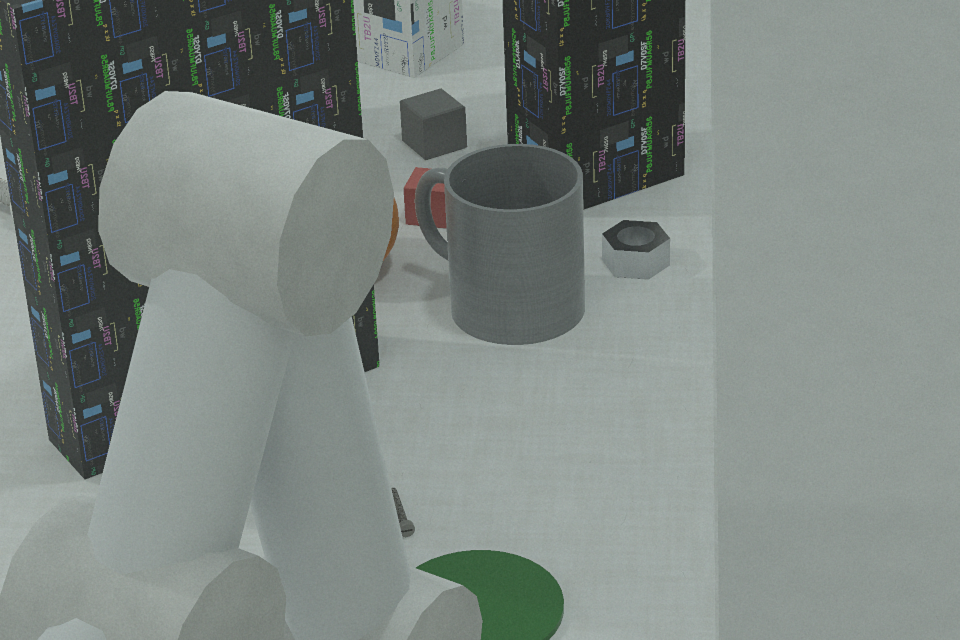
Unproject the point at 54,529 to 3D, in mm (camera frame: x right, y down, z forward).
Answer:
(-162, 80, 952)

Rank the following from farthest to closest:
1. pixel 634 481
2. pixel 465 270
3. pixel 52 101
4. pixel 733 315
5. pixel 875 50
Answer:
pixel 875 50, pixel 733 315, pixel 465 270, pixel 634 481, pixel 52 101

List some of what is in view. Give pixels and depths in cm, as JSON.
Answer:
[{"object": "cube", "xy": [433, 124], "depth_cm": 173.4}, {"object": "bolt", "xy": [404, 521], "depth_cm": 138.0}]

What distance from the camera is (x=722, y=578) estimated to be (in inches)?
108.91

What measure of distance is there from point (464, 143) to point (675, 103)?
0.163 meters

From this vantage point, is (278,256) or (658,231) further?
(658,231)

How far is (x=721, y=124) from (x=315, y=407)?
274.1cm

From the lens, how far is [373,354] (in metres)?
1.520

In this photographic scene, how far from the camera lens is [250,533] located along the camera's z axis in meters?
1.392

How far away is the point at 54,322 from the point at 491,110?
505mm

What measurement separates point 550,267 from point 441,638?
48.1 cm

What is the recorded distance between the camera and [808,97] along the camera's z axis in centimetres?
371.7

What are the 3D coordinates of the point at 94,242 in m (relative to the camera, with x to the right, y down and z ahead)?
(-0.211, -0.042, 1.371)

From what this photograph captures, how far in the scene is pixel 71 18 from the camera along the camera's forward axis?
4.269 feet

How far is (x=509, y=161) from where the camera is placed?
1.567 m

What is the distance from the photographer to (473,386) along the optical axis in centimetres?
150.7

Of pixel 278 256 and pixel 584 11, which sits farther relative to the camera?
pixel 584 11

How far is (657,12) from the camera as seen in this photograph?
1.635m
